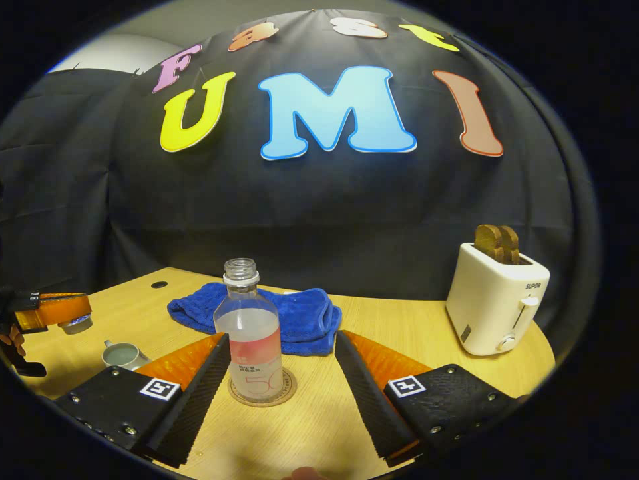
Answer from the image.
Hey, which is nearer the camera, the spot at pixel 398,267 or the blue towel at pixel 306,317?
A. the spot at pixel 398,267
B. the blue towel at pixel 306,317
B
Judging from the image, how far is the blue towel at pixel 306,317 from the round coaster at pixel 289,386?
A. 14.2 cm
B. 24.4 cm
A
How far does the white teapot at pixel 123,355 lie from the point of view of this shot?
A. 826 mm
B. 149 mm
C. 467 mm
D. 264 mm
B
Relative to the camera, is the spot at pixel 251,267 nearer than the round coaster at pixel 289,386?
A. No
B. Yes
B
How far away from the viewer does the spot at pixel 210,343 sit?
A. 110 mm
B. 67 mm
A
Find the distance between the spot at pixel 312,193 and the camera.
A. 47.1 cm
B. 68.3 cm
A
